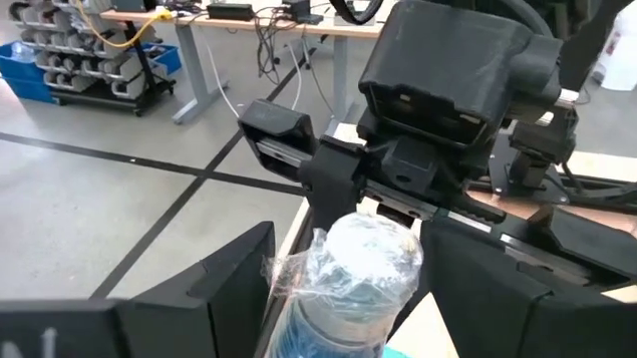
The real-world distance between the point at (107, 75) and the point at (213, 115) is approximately 82.0 cm.
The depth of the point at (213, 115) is 264.9 cm.
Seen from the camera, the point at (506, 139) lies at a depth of 69.9 cm.
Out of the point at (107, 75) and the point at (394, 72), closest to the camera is the point at (394, 72).
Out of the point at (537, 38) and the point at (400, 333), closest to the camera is the point at (537, 38).
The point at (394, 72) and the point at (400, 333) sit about 40.5 cm from each other.
